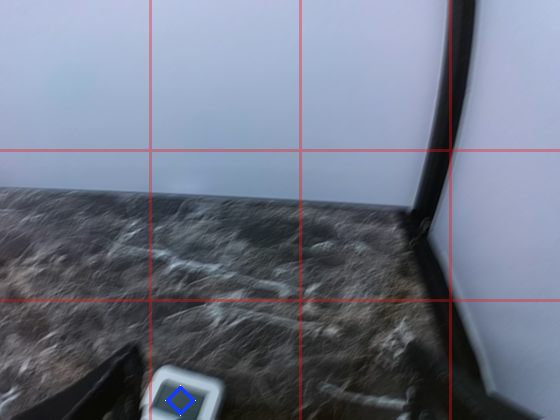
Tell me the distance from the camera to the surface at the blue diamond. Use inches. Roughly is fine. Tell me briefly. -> Somewhere near 7 inches.
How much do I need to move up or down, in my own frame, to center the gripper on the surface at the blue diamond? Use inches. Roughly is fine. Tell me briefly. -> Target offset 5 inches down.
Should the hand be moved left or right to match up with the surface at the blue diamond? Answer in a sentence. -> I'm going with left.
